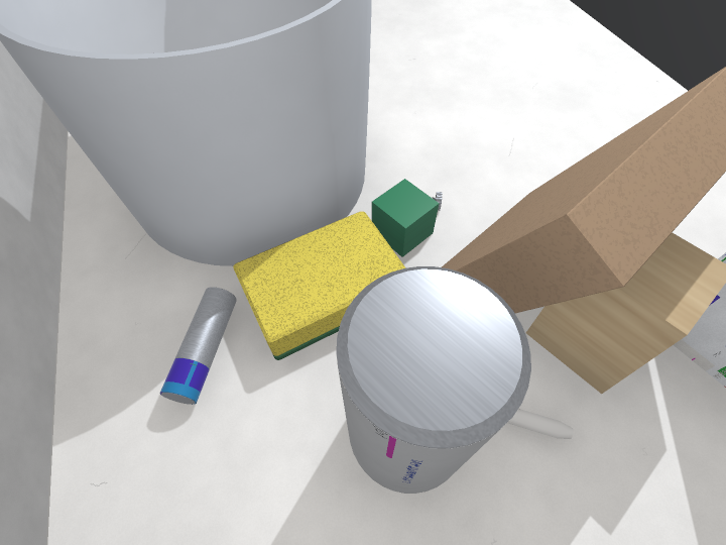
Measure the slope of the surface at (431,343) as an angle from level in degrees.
0
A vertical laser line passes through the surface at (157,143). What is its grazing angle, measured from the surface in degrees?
2
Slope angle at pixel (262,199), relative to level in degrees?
88
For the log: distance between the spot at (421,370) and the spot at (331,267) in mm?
144
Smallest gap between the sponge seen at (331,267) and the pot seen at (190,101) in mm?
8
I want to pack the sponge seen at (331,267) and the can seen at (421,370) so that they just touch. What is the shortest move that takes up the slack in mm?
41
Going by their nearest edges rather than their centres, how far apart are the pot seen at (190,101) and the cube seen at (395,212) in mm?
23
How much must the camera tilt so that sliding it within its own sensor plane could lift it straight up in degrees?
56
